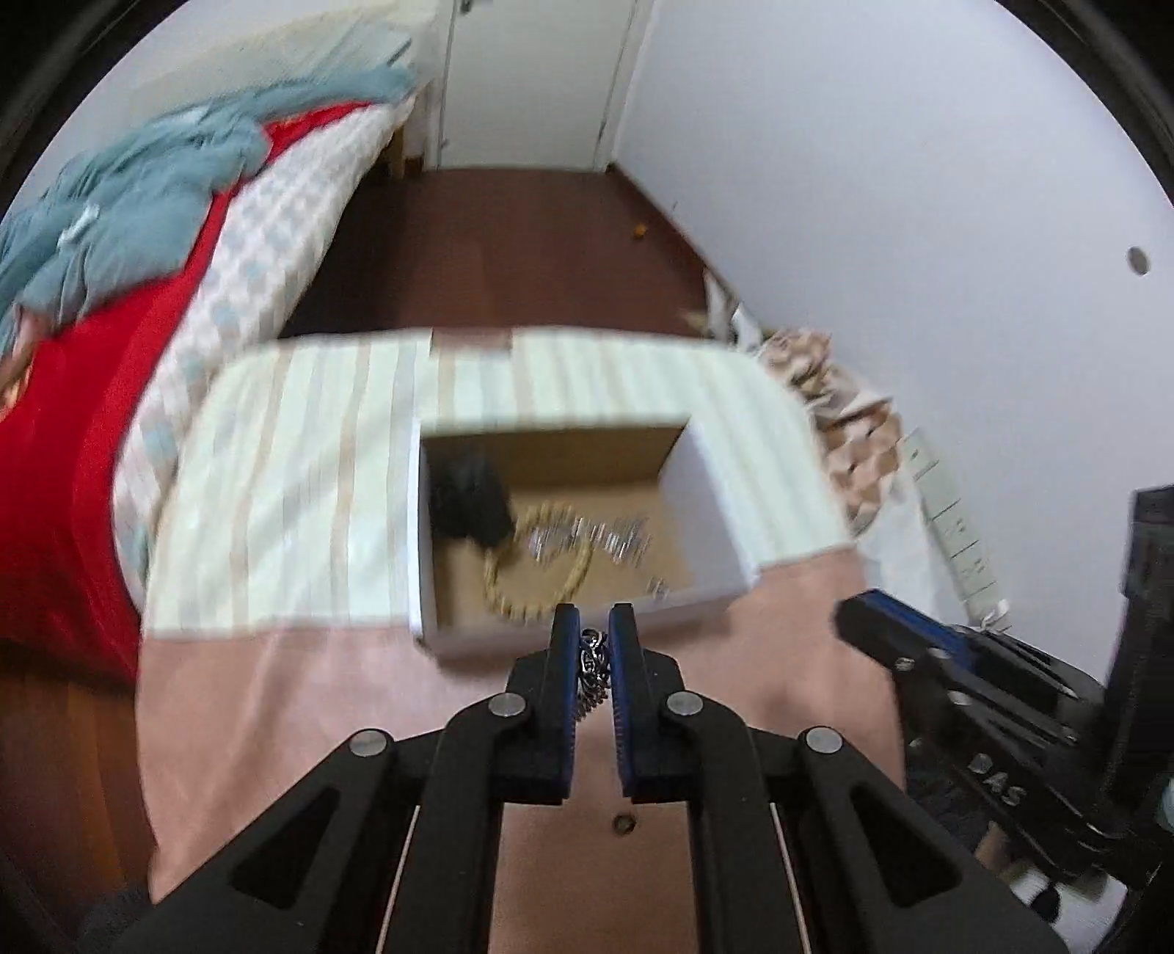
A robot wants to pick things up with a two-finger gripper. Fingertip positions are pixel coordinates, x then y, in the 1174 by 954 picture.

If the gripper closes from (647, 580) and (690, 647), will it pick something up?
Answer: Yes

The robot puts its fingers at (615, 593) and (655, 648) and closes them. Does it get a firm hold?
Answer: Yes

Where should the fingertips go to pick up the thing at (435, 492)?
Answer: [[610, 586], [635, 660]]

